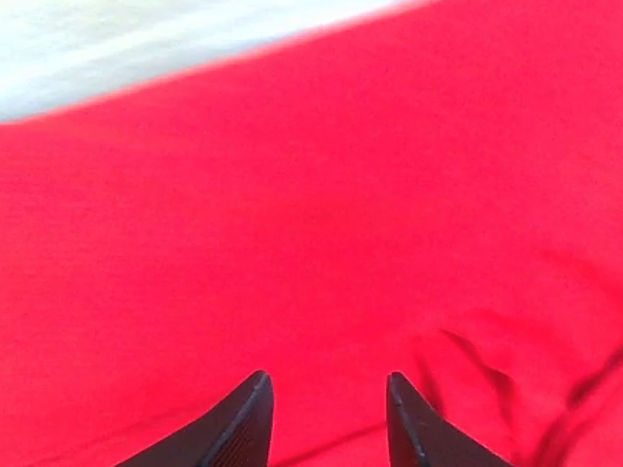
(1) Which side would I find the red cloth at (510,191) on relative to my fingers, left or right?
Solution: right
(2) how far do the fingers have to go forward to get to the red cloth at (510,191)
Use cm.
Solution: approx. 9.3cm
